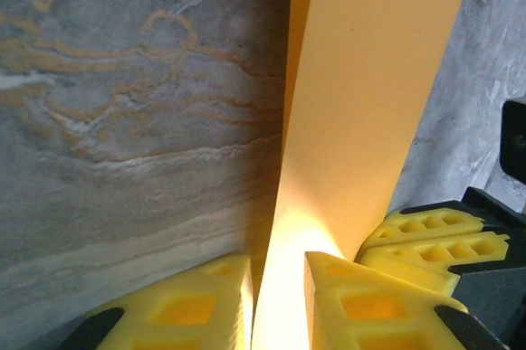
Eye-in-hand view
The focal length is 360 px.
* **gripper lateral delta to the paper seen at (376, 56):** 3 cm to the right.
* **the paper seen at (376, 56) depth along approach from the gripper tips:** 4 cm.
